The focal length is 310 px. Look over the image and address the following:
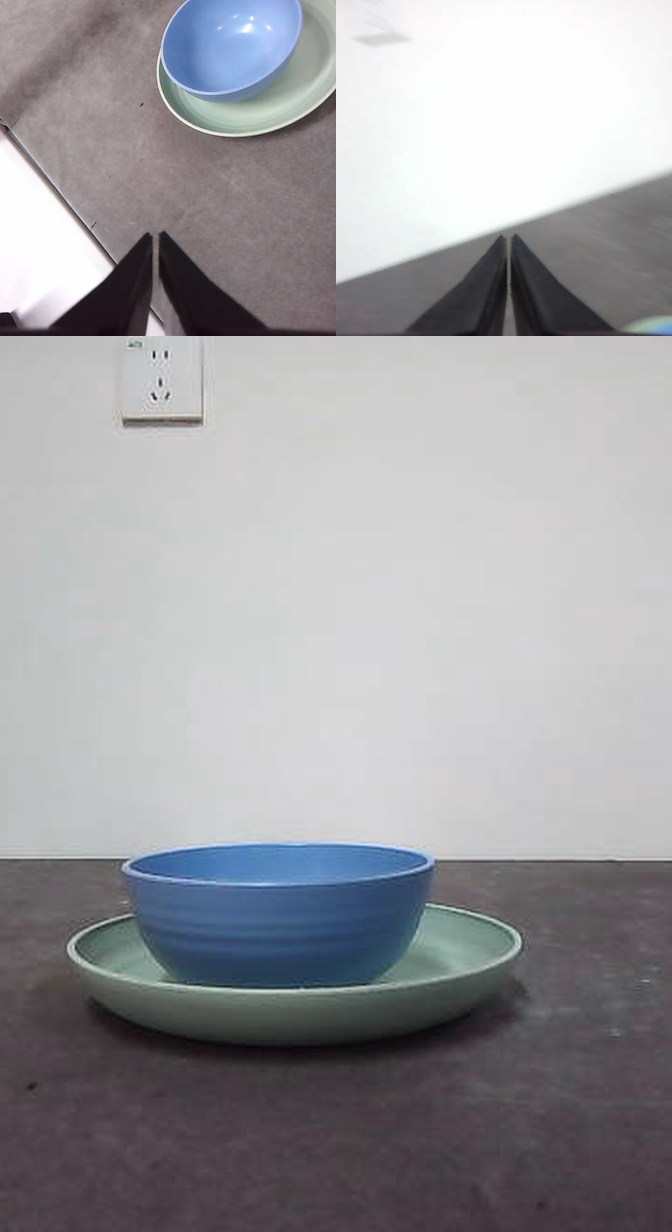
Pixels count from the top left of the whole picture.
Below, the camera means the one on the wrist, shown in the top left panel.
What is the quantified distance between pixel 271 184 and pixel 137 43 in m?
0.264

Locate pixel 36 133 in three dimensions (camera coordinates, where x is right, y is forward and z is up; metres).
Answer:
(-0.189, 0.445, 0.049)

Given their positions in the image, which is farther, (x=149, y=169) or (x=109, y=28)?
(x=109, y=28)

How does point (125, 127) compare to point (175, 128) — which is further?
point (125, 127)

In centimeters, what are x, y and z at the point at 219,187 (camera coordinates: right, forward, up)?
(5.2, 32.5, -2.0)

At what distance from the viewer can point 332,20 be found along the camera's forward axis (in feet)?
1.069

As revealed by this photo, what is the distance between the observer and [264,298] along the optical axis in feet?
0.914

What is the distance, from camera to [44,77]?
478 millimetres

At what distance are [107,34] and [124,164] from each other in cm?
21.0

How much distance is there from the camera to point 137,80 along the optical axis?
0.410 m

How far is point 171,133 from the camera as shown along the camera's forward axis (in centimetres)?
36.7

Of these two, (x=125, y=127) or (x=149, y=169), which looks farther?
(x=125, y=127)

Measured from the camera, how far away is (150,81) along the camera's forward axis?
402 mm

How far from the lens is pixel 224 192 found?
0.321 metres

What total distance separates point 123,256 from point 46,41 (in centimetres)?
37.6

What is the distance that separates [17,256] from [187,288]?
36.8cm

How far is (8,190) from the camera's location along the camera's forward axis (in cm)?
42.8
